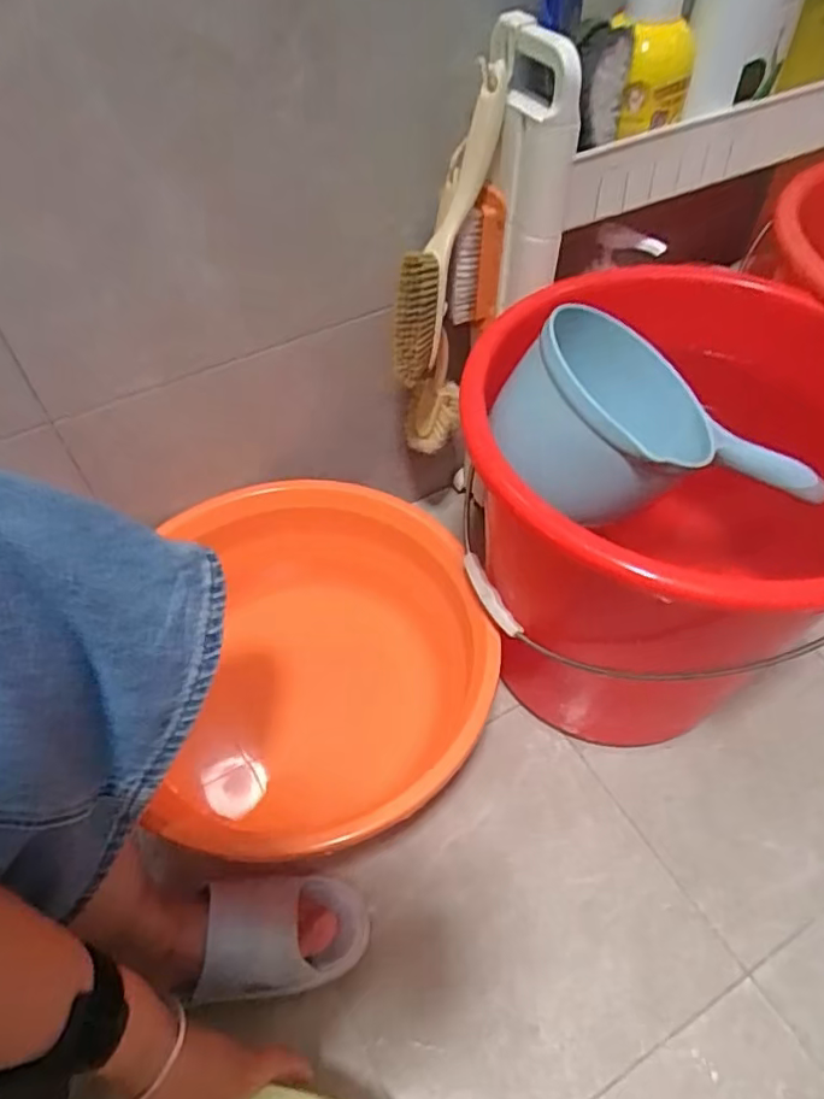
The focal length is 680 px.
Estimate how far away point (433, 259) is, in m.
0.546
